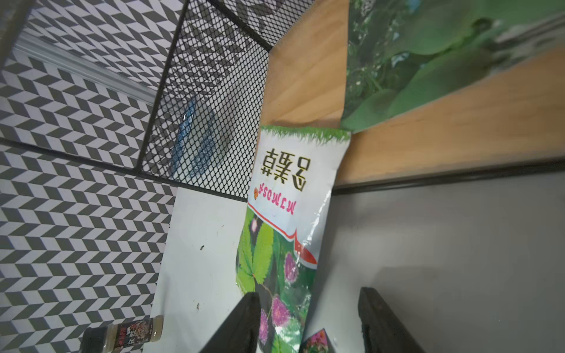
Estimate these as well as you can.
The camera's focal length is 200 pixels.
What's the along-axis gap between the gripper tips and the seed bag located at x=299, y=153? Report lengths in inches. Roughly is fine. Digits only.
2

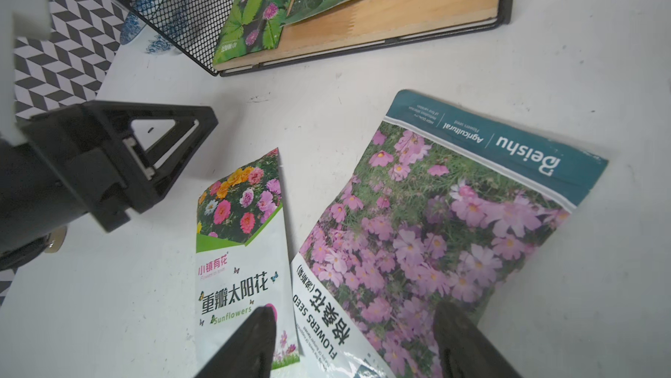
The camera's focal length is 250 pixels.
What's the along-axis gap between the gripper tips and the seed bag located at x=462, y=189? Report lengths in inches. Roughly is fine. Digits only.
2

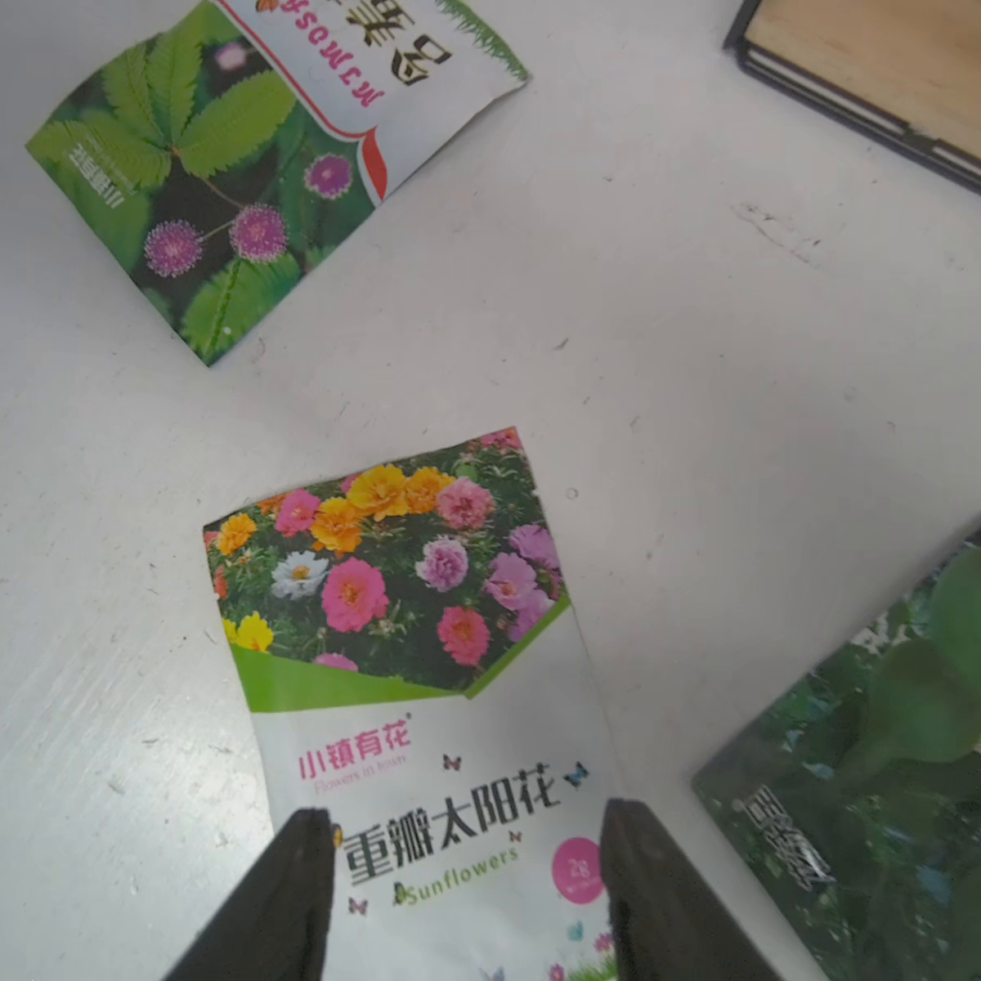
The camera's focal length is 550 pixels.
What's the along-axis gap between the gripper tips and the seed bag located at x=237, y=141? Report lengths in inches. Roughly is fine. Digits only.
6

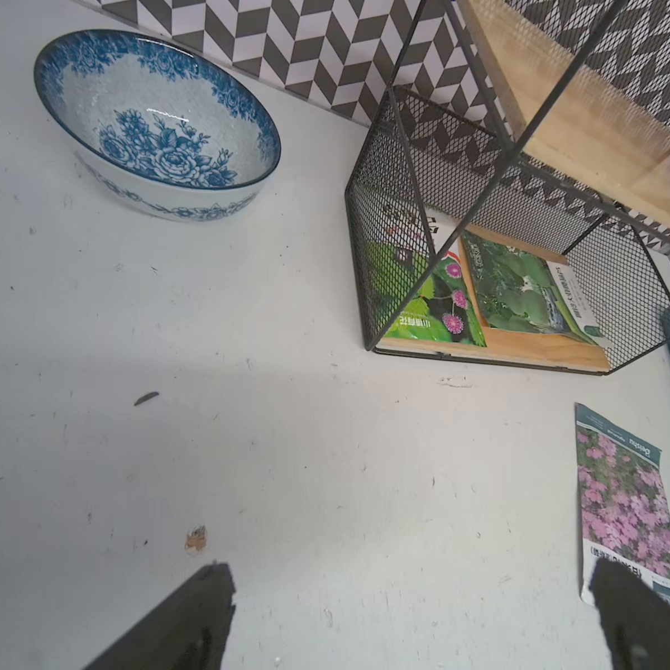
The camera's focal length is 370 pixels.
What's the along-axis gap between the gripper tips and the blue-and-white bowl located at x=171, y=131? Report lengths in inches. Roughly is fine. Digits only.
9

